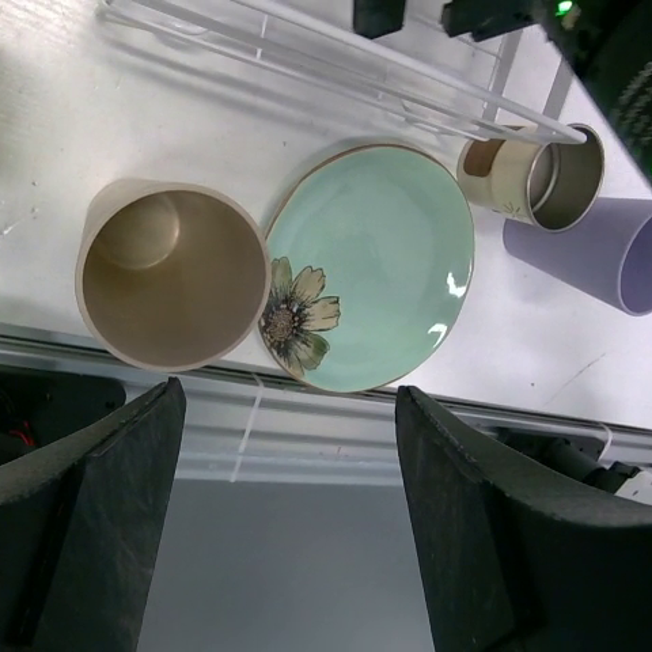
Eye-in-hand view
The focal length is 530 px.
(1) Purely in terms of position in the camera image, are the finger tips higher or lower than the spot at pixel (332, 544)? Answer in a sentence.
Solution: The finger tips are higher in the camera image.
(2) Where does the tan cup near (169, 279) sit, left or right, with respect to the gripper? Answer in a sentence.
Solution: The tan cup near (169, 279) lies to the gripper's left.
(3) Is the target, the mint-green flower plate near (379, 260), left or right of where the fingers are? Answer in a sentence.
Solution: Aligning the TCP with the mint-green flower plate near (379, 260) requires a shift to the right.
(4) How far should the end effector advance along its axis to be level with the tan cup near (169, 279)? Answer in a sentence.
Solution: Along the gripper's pointing direction, the tan cup near (169, 279) lies ahead of the fingertips by 0.15 metres.
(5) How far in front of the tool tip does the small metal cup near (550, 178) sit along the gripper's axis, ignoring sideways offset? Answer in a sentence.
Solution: Depth-wise, along the approach, the small metal cup near (550, 178) lies in front of the fingers by 0.29 metres.
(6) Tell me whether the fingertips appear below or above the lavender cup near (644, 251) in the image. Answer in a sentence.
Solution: In the image, the fingertips are below the lavender cup near (644, 251).
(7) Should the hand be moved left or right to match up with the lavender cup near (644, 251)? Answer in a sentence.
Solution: With the gripper as reference, the lavender cup near (644, 251) sits to the right.
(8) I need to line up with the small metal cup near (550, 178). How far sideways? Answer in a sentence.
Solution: The TCP must translate sideways to align with the small metal cup near (550, 178), by 0.20 metres right.
